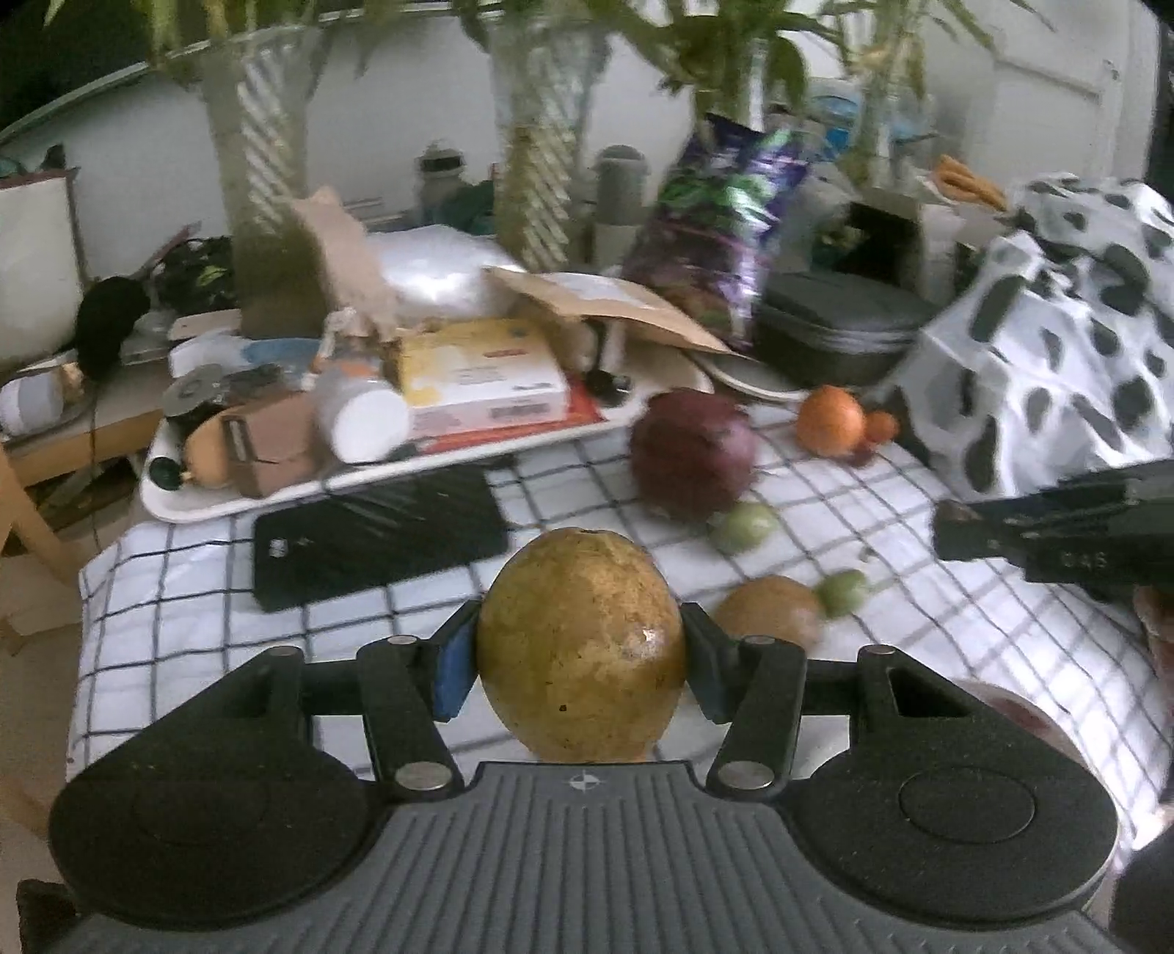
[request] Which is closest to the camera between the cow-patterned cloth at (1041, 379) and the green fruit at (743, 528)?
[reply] The green fruit, it seems.
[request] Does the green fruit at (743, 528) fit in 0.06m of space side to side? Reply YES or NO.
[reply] YES.
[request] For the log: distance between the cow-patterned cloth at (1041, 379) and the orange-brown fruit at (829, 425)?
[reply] I'd say 0.240m.
